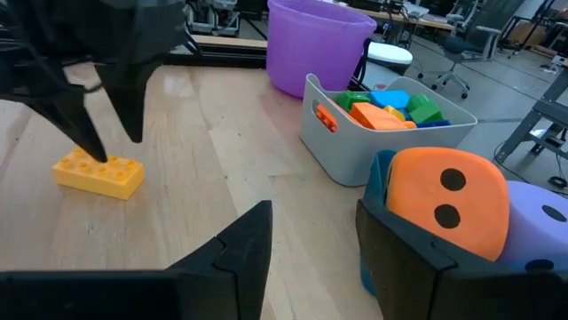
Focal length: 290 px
horizontal and vertical TCP correction for the green brick at pixel 348,98 = Right: 3 inches, up: 0 inches.
distance from fingertips to the grey bin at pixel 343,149 = 8 inches.
the orange dotted die at pixel 446,185 fingertip range = 6 inches.
the yellow brick at pixel 113,178 side relative to gripper (left/right) = Left.
the yellow brick at pixel 113,178 offset from the fingertips along pointing direction = 5 inches.
